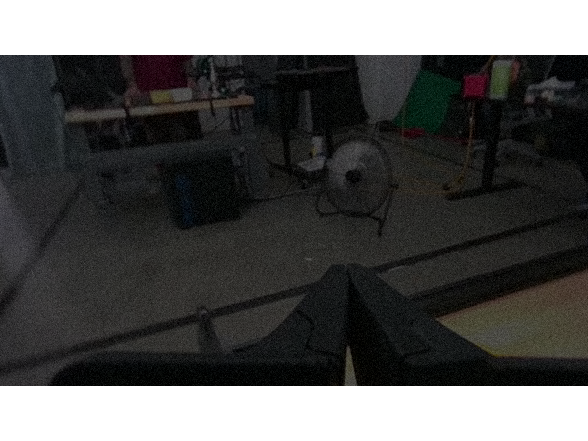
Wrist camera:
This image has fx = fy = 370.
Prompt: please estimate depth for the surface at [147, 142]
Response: 2.83 m from the camera.

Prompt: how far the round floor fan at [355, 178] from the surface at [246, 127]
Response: That's roughly 1.01 m.

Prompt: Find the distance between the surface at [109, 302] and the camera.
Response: It's roughly 1.87 m from the lens.

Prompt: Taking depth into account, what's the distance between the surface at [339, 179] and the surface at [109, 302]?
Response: Around 1.48 m.

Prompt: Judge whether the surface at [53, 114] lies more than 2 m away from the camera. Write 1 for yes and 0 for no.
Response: 1

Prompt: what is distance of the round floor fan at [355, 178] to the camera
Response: It's roughly 2.31 m from the lens.

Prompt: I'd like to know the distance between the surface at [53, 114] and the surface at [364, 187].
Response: Somewhere around 3.30 m.

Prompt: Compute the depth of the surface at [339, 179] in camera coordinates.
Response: Approximately 2.38 m.

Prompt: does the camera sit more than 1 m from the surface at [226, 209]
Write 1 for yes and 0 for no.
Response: 1

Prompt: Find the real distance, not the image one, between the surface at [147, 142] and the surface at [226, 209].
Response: Looks like 0.84 m.

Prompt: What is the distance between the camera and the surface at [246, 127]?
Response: Estimated at 2.82 m.

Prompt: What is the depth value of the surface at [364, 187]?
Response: Roughly 2.30 m from the viewpoint.

